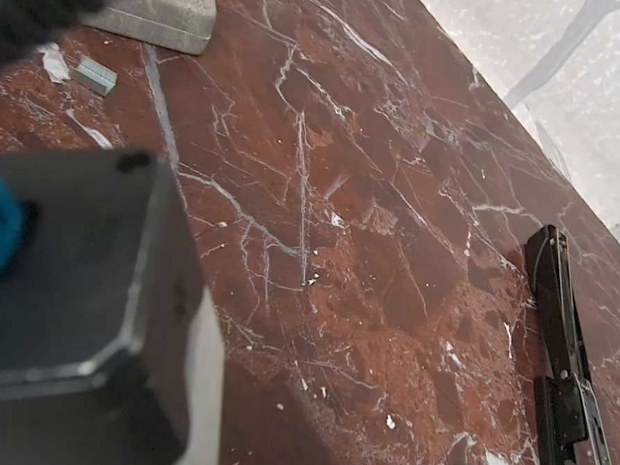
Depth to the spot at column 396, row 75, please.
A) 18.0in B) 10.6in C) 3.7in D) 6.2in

A)

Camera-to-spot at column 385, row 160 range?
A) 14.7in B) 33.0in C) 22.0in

A)

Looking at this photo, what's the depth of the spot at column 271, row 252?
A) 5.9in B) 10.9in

B)

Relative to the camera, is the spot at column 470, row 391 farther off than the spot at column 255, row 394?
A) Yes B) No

A)

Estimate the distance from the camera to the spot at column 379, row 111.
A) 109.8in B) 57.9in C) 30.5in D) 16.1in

D)

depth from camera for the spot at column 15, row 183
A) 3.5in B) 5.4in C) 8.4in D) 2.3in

D)

